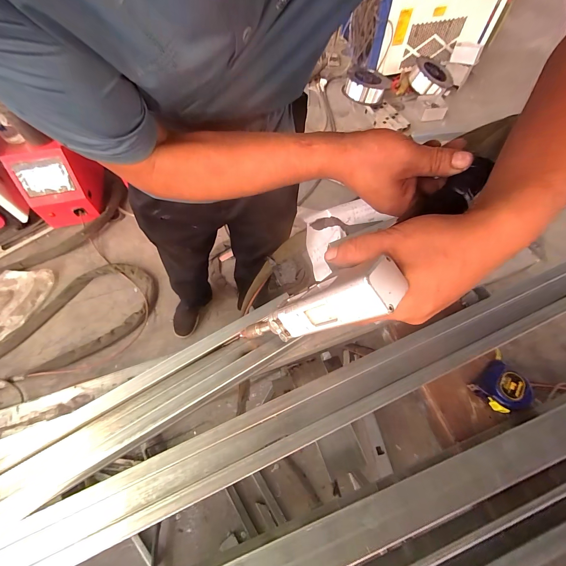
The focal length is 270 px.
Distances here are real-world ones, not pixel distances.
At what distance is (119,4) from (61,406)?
1.909 feet

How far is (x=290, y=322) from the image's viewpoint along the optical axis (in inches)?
10.08

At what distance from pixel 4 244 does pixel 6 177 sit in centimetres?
37.6

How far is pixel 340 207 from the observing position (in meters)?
0.599

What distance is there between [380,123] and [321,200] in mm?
837

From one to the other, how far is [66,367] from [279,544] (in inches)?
49.97

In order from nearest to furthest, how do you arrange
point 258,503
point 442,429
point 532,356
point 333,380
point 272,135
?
1. point 272,135
2. point 333,380
3. point 442,429
4. point 258,503
5. point 532,356

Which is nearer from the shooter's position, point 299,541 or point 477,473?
point 299,541

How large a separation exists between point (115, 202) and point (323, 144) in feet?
5.506

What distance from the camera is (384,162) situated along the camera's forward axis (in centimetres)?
25.7

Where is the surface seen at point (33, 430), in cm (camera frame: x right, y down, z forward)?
(-42.6, 25.3, 46.4)

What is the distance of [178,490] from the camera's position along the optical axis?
344 millimetres

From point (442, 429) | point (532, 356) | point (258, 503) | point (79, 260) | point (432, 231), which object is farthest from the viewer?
point (79, 260)

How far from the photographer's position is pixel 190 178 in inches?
11.71

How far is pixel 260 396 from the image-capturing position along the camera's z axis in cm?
110.8

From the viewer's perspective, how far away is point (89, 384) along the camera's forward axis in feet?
1.619

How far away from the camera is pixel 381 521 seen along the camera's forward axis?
32.8 cm

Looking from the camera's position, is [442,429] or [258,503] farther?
[258,503]

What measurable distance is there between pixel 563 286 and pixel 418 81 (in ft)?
7.512

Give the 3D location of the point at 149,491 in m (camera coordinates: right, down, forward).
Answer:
(-0.173, 0.270, 0.352)

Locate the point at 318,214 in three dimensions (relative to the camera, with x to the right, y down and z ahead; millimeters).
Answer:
(79, -155, 615)

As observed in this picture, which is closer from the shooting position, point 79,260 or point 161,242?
point 161,242

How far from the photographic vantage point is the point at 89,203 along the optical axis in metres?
1.442
